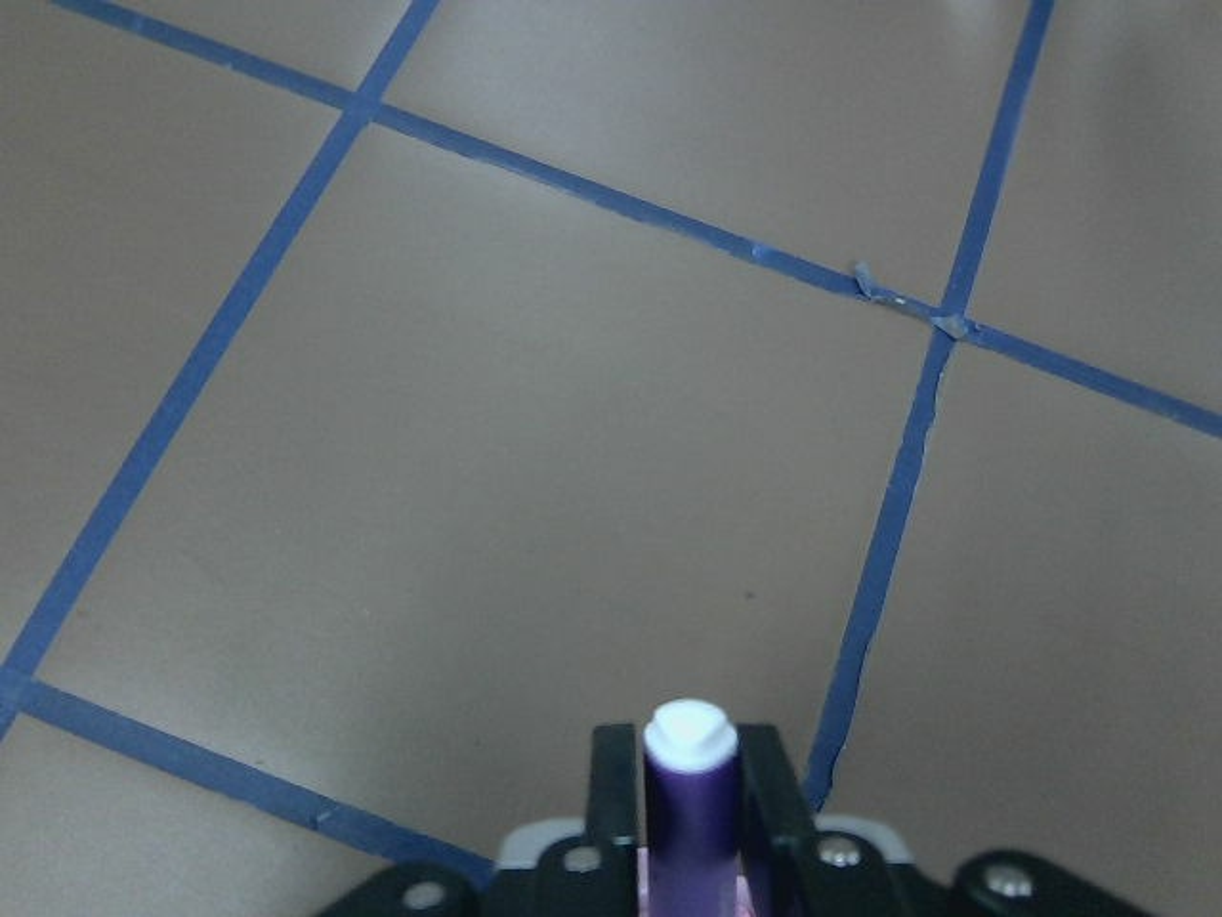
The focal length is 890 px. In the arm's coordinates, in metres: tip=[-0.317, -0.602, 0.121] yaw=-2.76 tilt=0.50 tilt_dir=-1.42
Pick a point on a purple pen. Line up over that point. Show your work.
Purple pen: pixel (690, 734)
Going straight down, the gripper lands at: (684, 779)
Error right in the picture ≈ -0.003 m
Error up in the picture ≈ 0.007 m
Picture right, in the arm's axes = (cos(yaw), sin(yaw)) = (cos(-2.76), sin(-2.76)) = (-0.928, -0.372)
Picture up, in the arm's axes = (-sin(yaw), cos(yaw)) = (0.372, -0.928)
Move = error right × picture right + error up × picture up = -0.003 × (-0.928, -0.372) + 0.007 × (0.372, -0.928) = (0.005, -0.005) m
Goal = tip + move = (-0.317, -0.602) + (0.005, -0.005) = (-0.312, -0.607) m
Distance to move = √(0.005² + (-0.005)²) = 0.007 m
Lined up to begin with (within 0.02 m)? 0.007 < 0.02, so yes
